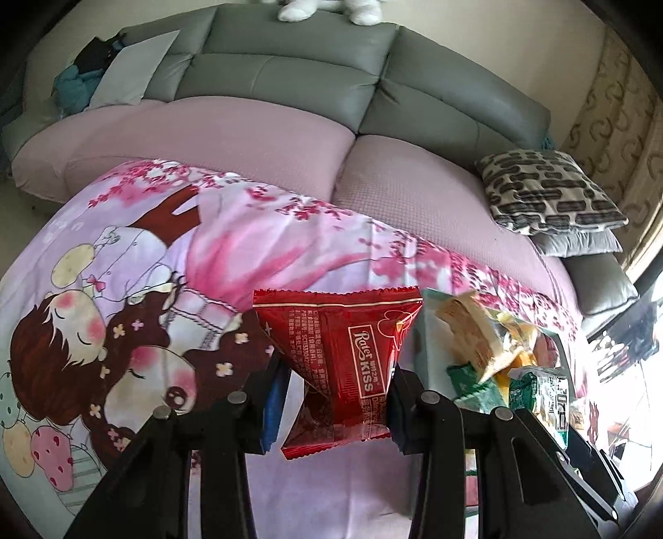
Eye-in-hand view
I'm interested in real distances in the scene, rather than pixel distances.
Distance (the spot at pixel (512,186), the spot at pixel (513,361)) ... 489 millimetres
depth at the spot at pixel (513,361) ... 214 millimetres
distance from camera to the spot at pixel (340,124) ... 743 millimetres
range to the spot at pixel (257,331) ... 211 millimetres
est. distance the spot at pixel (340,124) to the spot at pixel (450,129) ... 391 millimetres
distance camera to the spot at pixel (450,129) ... 700 millimetres
